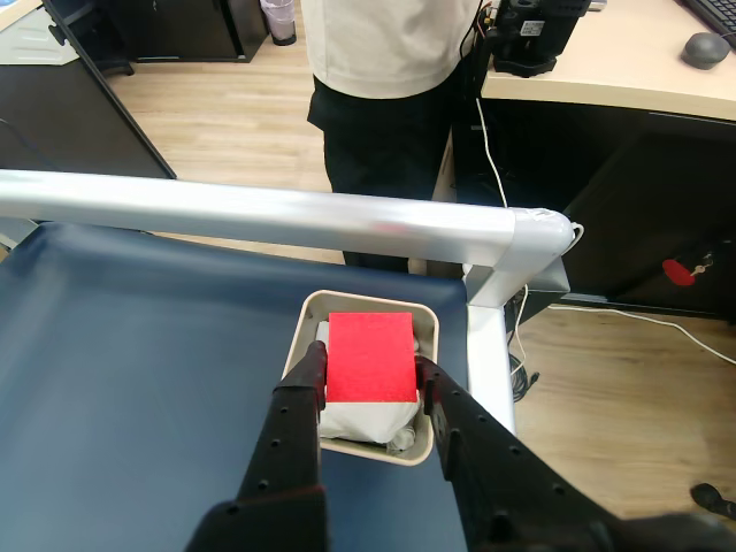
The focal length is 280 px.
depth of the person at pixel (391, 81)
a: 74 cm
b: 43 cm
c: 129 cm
b
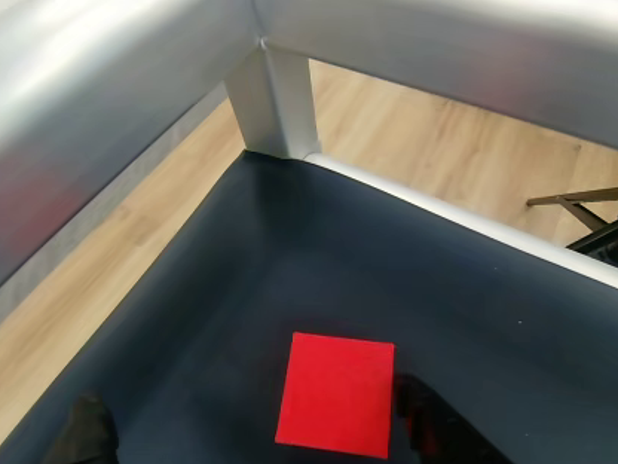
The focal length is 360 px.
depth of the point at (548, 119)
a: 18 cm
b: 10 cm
b
